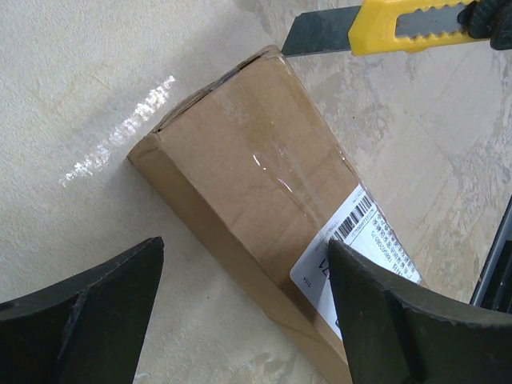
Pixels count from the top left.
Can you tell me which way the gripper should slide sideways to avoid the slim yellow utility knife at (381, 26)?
left

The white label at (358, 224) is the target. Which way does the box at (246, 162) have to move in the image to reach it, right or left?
right

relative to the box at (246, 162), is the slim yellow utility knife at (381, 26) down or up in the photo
up

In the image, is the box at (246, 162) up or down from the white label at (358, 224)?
up

